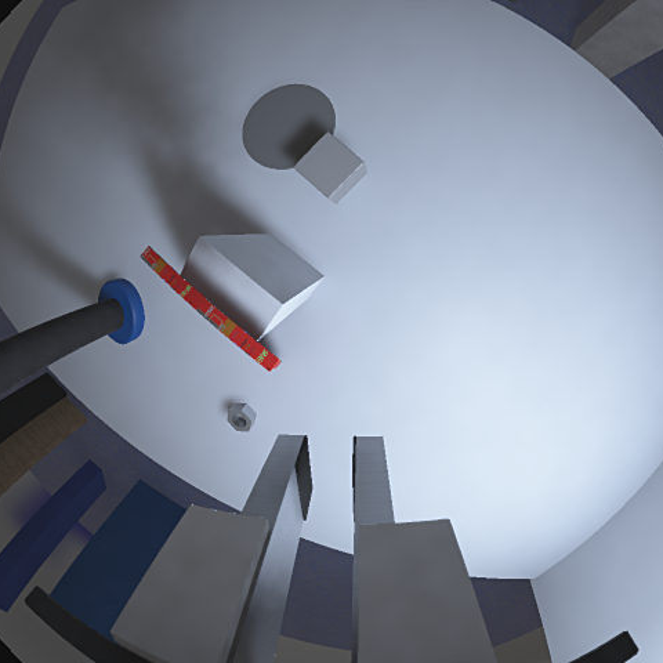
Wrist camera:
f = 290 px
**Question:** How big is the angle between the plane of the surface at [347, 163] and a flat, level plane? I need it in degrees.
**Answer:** 1

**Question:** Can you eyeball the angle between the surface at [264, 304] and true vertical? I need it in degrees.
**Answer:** 90

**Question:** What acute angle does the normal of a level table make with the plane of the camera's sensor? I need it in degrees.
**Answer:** 69

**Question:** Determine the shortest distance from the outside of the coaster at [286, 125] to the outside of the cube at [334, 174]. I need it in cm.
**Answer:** 0.6

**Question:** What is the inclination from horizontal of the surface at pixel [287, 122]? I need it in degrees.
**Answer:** 0

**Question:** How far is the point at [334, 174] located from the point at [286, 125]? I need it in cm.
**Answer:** 9.5

